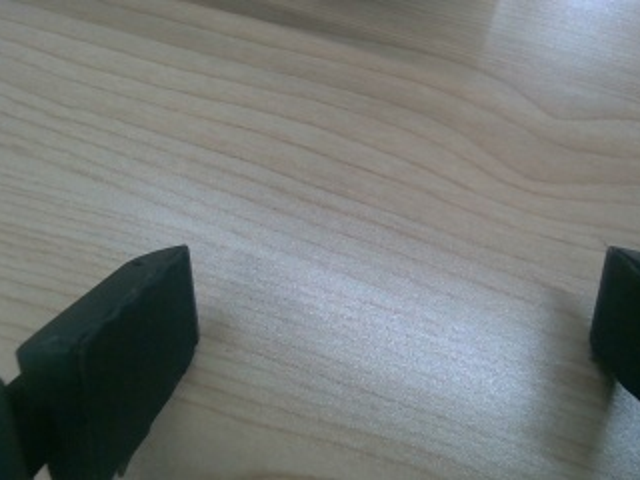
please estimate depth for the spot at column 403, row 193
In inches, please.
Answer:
Close to 4.6 inches.
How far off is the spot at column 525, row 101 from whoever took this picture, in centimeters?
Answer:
Depth: 12.8 centimeters.
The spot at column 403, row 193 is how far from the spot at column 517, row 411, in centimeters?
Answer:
Estimated: 6.0 centimeters.
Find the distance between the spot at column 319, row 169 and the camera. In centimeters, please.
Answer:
About 12.2 centimeters.
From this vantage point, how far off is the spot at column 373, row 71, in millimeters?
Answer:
The spot at column 373, row 71 sits about 137 millimeters away.
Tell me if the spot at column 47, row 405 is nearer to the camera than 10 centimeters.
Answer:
Yes
